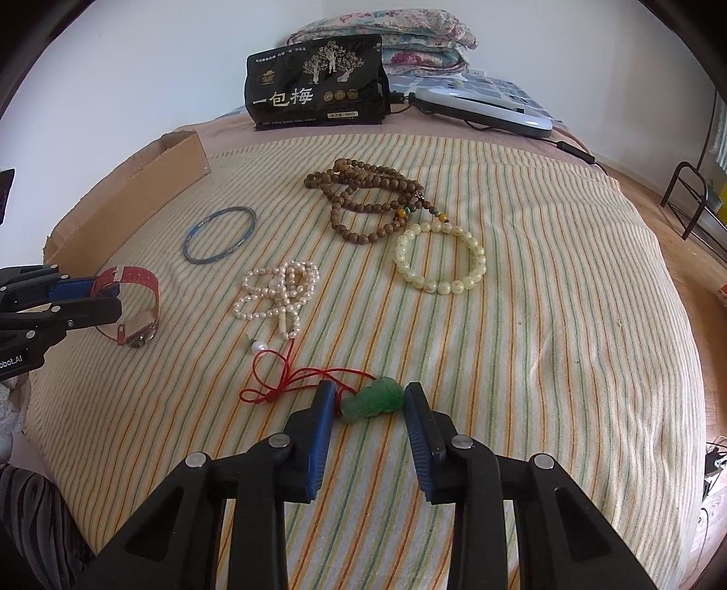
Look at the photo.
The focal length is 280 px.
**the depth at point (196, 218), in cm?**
22.7 cm

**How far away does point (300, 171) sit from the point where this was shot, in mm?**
253 mm

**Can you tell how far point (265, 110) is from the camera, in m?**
0.348 m

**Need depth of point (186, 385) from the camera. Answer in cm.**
13.3 cm

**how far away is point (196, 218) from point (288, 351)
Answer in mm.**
191 mm

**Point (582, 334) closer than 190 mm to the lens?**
yes

